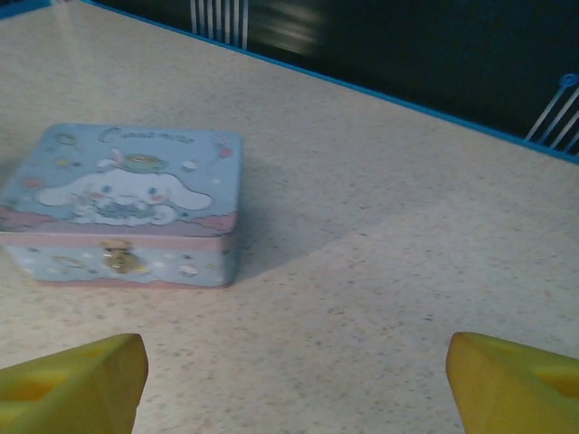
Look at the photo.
Give me the fingertip distance to the pale blue cartoon tin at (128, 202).
21.6 cm
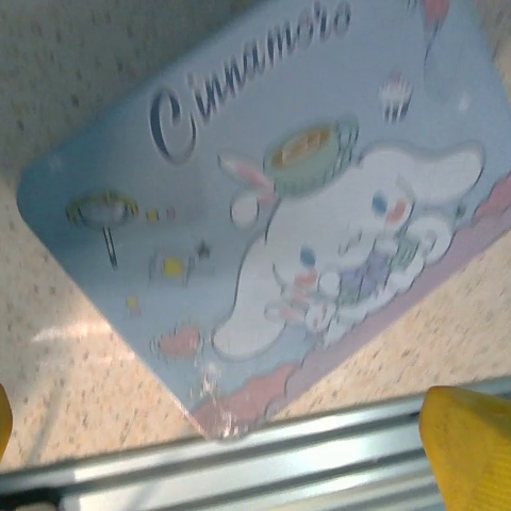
Give me the fingertip distance to the pale blue cartoon tin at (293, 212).
8.1 cm
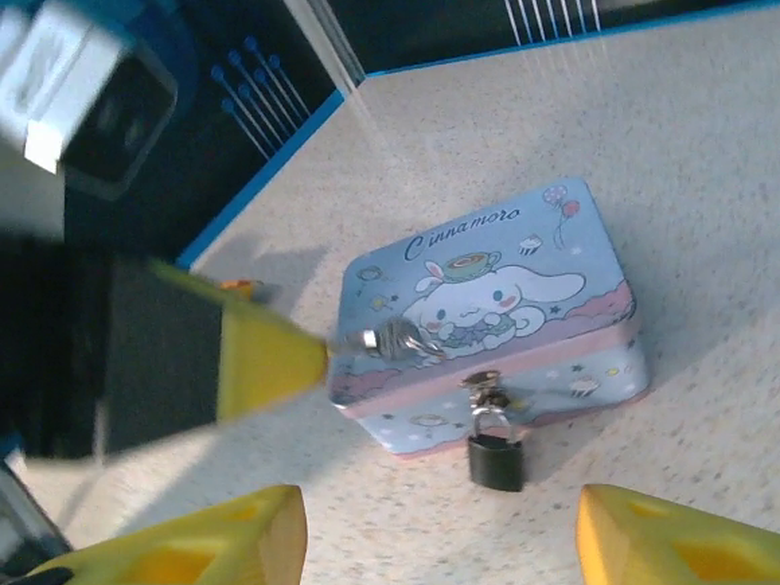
Give me the fingertip distance to the pale blue cartoon tin at (484, 292).
21.6 cm
